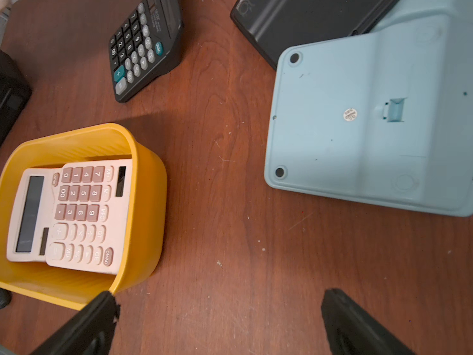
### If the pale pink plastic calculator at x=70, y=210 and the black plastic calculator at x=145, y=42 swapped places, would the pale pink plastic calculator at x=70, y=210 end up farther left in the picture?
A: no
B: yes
A: no

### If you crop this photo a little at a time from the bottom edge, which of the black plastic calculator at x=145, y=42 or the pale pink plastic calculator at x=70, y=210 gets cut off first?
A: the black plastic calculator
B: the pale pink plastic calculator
B: the pale pink plastic calculator

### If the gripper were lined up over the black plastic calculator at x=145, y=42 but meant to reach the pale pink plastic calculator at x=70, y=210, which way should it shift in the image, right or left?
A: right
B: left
B: left

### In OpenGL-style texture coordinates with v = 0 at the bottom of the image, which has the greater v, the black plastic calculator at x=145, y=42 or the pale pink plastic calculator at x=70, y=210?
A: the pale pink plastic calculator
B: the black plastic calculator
B: the black plastic calculator

